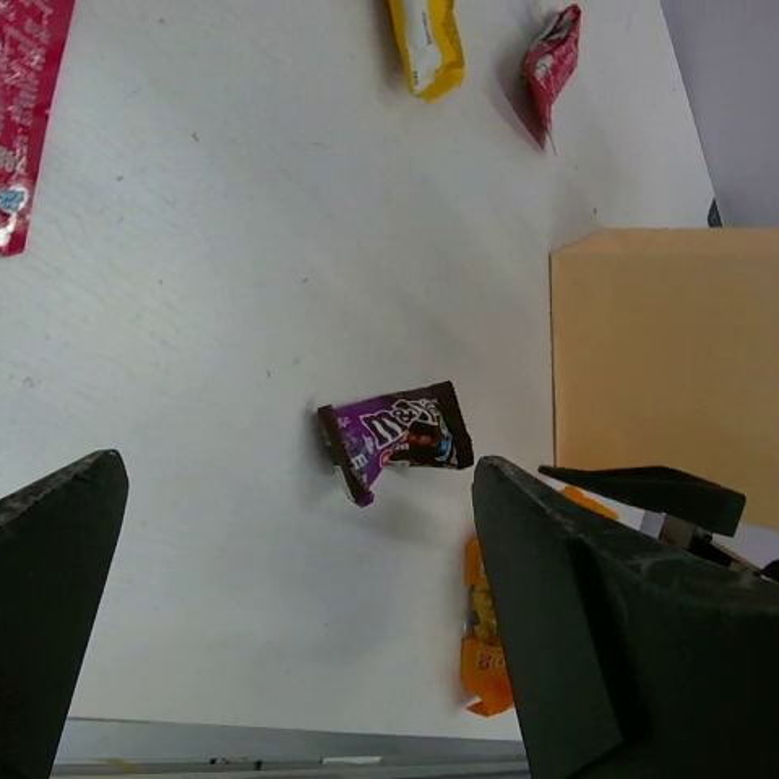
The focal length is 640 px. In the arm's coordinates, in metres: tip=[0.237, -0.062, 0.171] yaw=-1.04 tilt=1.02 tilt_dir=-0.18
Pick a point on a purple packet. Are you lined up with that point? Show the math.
Purple packet: at (416, 426)
Spot straight below the gripper: (29, 387)
Error right in the picture ≈ 0.225 m
Error up in the picture ≈ -0.049 m
Picture right, in the arm's axes = (cos(yaw), sin(yaw)) = (cos(-1.04), sin(-1.04)) = (0.506, -0.862)
Picture up, in the arm's axes = (-sin(yaw), cos(yaw)) = (0.862, 0.506)
Move = error right * picture right + error up * picture up = 0.225 * (0.506, -0.862) + (-0.049) * (0.862, 0.506) = (0.072, -0.219) m
Target = tip + move = (0.237, -0.062) + (0.072, -0.219) = (0.309, -0.281) m
Length of the move = sqrt(0.072^2 + (-0.219)^2) = 0.231 m
Lined up (within 0.02 m)? 0.231 >= 0.02, so no
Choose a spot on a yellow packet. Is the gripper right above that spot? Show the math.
Yellow packet: at (426, 64)
Spot straight below the gripper: (29, 387)
Error right in the picture ≈ 0.215 m
Error up in the picture ≈ 0.160 m
Picture right, in the arm's axes = (cos(yaw), sin(yaw)) = (cos(-1.04), sin(-1.04)) = (0.506, -0.862)
Picture up, in the arm's axes = (-sin(yaw), cos(yaw)) = (0.862, 0.506)
Move = error right * picture right + error up * picture up = 0.215 * (0.506, -0.862) + 0.160 * (0.862, 0.506) = (0.247, -0.104) m
Target = tip + move = (0.237, -0.062) + (0.247, -0.104) = (0.484, -0.166) m
Length of the move = sqrt(0.247^2 + (-0.104)^2) = 0.268 m
Lined up (within 0.02 m)? 0.268 >= 0.02, so no
